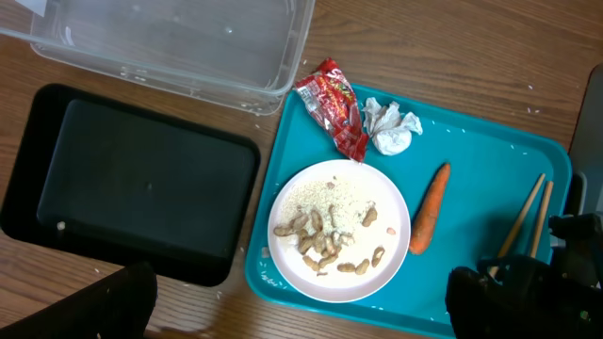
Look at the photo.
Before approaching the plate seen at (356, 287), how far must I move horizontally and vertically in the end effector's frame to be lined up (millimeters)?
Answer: Right 72 millimeters, down 247 millimeters
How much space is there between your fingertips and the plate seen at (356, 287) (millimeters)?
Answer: 343 millimeters
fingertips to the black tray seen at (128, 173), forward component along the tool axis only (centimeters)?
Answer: 28.1 centimeters
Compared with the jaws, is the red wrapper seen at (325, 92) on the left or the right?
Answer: Right
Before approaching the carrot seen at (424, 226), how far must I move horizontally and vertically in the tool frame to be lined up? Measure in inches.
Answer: Right 6.3 inches, down 6.6 inches
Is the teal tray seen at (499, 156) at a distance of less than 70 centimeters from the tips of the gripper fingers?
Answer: Yep
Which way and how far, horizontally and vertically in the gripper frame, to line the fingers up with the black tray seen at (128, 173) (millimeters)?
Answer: Left 226 millimeters, down 105 millimeters
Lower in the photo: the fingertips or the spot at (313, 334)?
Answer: The spot at (313, 334)
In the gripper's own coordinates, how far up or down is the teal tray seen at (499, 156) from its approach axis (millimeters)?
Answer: Down 100 millimeters
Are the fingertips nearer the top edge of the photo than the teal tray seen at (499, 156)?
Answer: Nope
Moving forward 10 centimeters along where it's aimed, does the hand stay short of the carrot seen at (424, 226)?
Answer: Yep
